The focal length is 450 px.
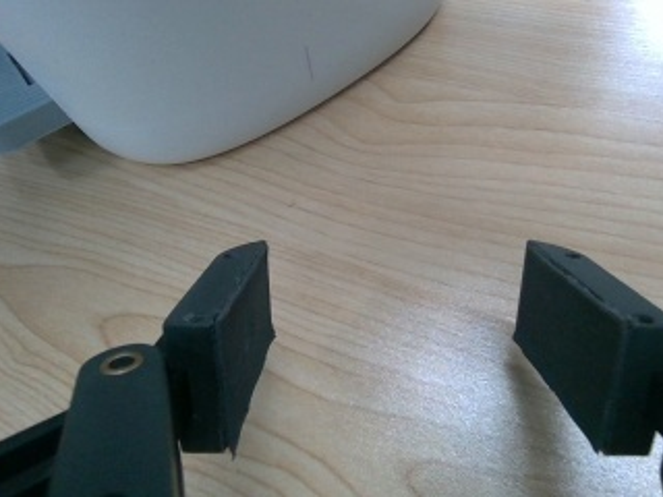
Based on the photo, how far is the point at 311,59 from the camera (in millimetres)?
157

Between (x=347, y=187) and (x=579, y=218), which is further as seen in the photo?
(x=347, y=187)

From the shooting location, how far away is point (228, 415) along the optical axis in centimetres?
7.1

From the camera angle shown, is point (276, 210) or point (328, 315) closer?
point (328, 315)

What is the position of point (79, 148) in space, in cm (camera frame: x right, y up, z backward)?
(-10.4, 4.2, -19.1)

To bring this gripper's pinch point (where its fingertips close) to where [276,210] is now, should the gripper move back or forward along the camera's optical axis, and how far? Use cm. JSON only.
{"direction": "forward", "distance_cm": 4.0}

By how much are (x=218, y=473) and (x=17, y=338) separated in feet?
0.27

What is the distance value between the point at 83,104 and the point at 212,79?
0.04m

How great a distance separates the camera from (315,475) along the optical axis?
10.4cm

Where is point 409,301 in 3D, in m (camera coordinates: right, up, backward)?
(0.022, -0.015, -0.124)

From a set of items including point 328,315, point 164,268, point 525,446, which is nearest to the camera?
point 525,446

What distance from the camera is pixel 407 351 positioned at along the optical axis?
116mm

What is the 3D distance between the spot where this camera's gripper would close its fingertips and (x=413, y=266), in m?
0.02

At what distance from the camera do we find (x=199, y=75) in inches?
5.59

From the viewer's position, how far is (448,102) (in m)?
0.17

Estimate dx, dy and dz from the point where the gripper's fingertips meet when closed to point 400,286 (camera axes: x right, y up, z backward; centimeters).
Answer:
(0.5, -0.4, -1.5)

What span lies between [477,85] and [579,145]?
0.149 feet

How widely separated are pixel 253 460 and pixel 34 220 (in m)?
0.13

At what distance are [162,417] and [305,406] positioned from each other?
0.201ft

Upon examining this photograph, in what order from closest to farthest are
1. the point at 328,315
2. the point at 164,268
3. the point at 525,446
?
1. the point at 525,446
2. the point at 328,315
3. the point at 164,268

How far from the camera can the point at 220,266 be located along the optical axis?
0.09 meters

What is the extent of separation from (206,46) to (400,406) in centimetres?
11.6

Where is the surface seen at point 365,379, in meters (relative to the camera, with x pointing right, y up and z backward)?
(0.009, -0.033, -0.114)

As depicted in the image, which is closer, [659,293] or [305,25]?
[659,293]

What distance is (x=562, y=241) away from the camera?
125 mm

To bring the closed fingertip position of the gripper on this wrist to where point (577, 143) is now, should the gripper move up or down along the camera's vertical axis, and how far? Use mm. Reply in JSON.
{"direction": "up", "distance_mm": 41}

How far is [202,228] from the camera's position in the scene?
0.503 feet
